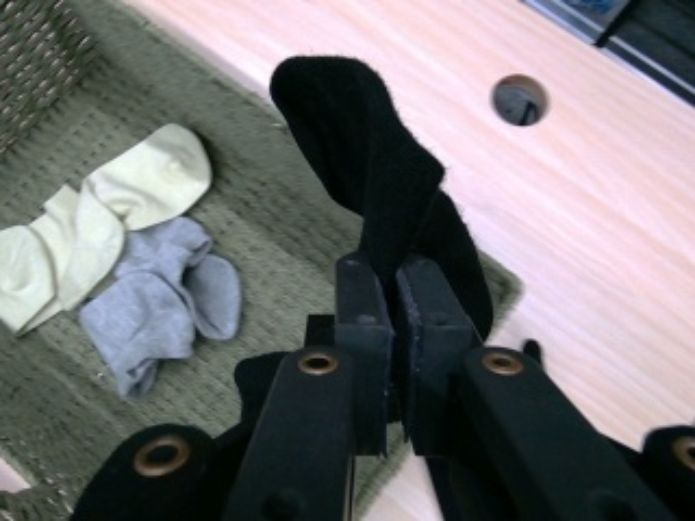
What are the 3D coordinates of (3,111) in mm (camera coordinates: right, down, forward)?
(-266, -115, 356)

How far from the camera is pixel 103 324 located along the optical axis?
1.101ft

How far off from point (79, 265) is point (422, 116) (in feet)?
0.987

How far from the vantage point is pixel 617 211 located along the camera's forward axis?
0.393 meters

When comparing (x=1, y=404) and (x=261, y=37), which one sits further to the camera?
(x=261, y=37)

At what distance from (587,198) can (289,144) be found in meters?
0.257

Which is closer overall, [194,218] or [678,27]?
[194,218]

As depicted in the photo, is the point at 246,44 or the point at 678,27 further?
the point at 678,27

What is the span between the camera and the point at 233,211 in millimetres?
381

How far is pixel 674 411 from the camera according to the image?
362 mm

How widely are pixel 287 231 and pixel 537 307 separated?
20.8 centimetres

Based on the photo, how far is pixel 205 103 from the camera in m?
0.333

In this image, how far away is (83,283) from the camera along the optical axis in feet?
1.129

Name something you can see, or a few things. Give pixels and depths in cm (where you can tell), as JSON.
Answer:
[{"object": "yellow sock", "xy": [85, 233], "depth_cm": 35.7}, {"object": "black sock", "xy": [370, 163]}]

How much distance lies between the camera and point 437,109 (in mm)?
407

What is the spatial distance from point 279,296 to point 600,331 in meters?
0.255

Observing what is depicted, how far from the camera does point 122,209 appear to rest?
363 millimetres

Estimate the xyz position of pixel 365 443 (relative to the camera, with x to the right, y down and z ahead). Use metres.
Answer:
(0.003, 0.032, 0.083)
